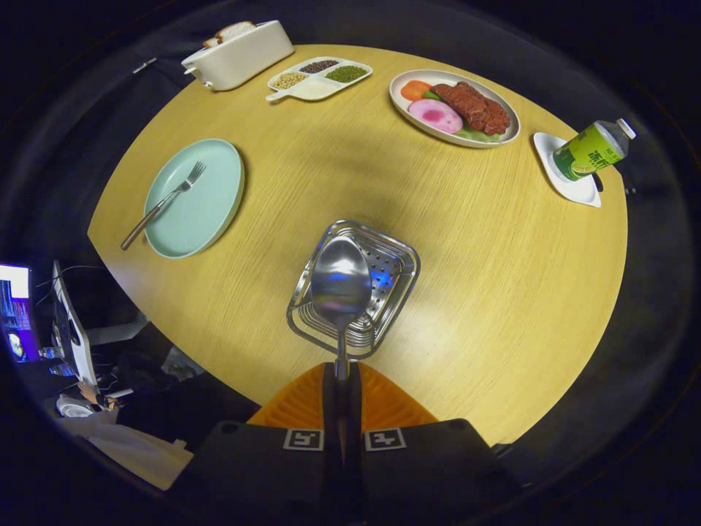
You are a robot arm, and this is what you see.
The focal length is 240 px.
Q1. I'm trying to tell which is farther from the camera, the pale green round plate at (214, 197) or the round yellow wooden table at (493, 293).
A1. the pale green round plate

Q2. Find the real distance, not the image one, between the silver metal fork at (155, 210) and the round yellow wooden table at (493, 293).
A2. 48.9 centimetres

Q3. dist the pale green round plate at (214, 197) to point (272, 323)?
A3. 21.5 centimetres

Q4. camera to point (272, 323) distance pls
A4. 27.1 centimetres

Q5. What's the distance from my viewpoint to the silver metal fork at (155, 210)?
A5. 27.3 centimetres

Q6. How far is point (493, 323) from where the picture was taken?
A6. 23.8 centimetres

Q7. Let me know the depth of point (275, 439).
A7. 5.4 centimetres

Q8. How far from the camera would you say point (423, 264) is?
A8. 25.5 centimetres

